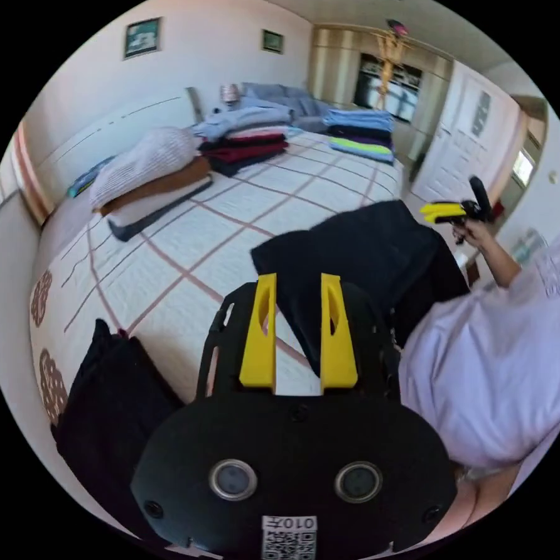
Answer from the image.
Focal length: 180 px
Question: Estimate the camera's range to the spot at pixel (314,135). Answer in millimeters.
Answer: 1146 millimeters

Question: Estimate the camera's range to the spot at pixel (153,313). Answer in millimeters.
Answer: 338 millimeters

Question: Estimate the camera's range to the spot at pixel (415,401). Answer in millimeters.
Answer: 251 millimeters

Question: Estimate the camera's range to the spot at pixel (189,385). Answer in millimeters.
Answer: 263 millimeters

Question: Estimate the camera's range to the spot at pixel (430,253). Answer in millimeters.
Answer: 469 millimeters

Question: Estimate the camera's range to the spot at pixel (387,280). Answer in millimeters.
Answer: 401 millimeters

